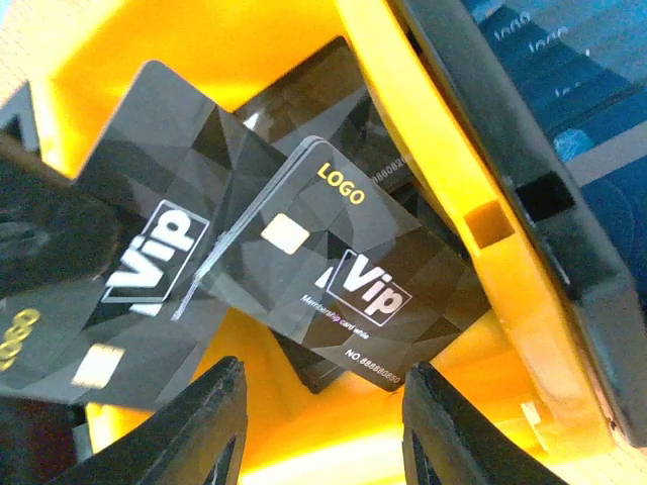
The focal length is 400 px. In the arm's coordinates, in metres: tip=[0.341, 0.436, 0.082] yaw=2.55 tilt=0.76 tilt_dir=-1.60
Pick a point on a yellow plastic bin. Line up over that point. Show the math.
Yellow plastic bin: pixel (342, 428)
Going straight down, the gripper lands at: (389, 352)
Offset right in the image ≈ -0.012 m
Offset up in the image ≈ -0.022 m
Image right, in the arm's axes = (cos(yaw), sin(yaw)) = (cos(2.55), sin(2.55)) = (-0.830, 0.558)
Image up, in the arm's axes = (-sin(yaw), cos(yaw)) = (-0.558, -0.830)
Move = offset right · image right + offset up · image up = -0.012 · (-0.830, 0.558) + (-0.022) · (-0.558, -0.830) = (0.022, 0.012) m
New position = tip + move = (0.341, 0.436) + (0.022, 0.012) = (0.363, 0.448) m
Length of the move = √(0.022² + 0.012²) = 0.025 m
Lined up already (within 0.02 m)? 0.025 ≥ 0.02, so no
